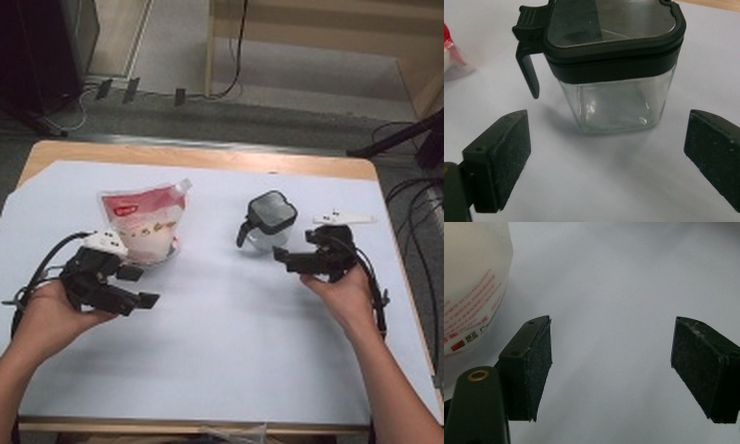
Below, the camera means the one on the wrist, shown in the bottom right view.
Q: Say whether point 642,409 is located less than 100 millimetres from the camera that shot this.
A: nope
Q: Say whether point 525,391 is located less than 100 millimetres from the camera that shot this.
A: yep
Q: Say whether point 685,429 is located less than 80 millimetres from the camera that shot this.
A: nope
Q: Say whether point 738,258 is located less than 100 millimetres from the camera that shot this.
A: nope
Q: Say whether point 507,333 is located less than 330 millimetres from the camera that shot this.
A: yep
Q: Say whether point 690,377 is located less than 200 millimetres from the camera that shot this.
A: yep
